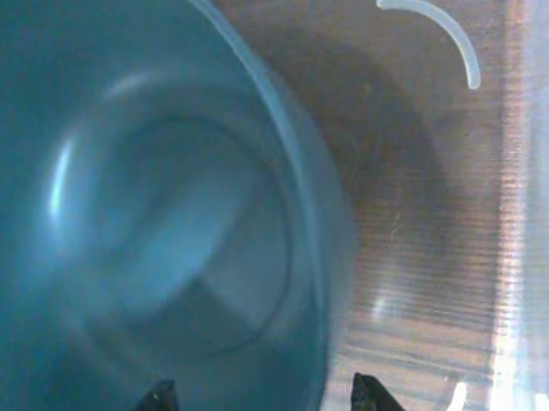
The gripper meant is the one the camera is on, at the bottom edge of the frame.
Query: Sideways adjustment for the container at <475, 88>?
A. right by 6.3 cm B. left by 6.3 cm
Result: A
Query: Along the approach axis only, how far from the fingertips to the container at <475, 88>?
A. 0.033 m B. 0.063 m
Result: B
